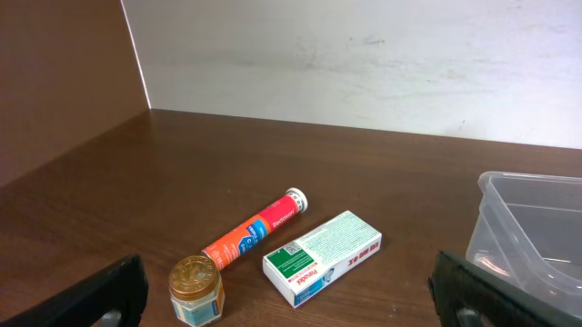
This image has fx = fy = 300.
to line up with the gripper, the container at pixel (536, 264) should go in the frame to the left.
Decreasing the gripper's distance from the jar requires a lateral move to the left.
